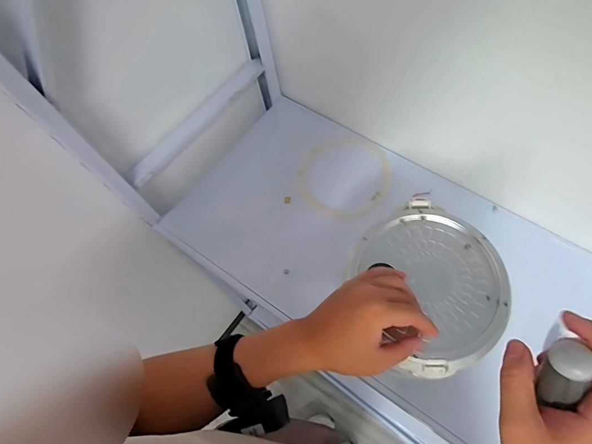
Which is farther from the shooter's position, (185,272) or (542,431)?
(185,272)

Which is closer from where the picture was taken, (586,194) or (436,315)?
(436,315)

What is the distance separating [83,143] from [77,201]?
0.112 m

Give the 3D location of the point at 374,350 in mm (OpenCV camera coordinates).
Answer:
(79, 127, 359)

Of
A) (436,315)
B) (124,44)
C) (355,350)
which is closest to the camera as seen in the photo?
(355,350)

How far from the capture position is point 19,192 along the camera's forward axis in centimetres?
58.5

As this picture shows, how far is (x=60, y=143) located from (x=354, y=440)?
4.397 ft

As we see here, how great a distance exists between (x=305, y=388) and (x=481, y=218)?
108.2 centimetres

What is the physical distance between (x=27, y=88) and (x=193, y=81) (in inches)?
11.06

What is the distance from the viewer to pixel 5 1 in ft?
1.412

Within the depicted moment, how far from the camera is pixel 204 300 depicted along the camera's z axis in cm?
90.4

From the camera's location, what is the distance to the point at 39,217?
0.638 metres

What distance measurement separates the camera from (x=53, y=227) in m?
0.664

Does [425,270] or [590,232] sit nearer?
[425,270]

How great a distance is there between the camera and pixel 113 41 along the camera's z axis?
54.5 cm

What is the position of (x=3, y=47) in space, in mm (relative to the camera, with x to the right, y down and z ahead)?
(-318, -192, 441)

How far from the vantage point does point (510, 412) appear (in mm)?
242

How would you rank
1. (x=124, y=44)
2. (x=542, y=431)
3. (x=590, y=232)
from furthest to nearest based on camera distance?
(x=590, y=232) > (x=124, y=44) > (x=542, y=431)

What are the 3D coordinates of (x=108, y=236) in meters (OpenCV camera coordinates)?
(-0.348, 0.028, 0.735)

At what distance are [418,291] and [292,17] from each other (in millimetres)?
540

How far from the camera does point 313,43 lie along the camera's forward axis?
70.7 cm

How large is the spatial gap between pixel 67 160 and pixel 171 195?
227mm

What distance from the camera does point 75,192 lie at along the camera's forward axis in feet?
2.117
